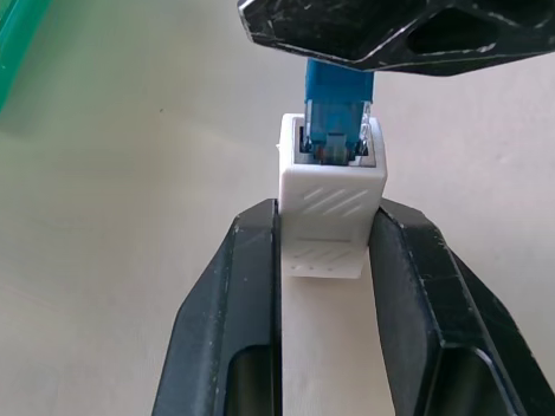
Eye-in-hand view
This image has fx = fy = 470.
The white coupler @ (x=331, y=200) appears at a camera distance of 9 centimeters.
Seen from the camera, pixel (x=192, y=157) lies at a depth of 13 centimeters.
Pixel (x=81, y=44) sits 15 centimeters from the camera.
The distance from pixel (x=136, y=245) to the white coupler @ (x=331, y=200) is 5 centimeters.
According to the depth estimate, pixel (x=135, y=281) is 11 centimeters from the camera.
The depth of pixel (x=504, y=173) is 13 centimeters.
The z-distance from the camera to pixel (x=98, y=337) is 11 centimeters.
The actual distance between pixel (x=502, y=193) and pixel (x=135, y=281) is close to 10 centimeters.
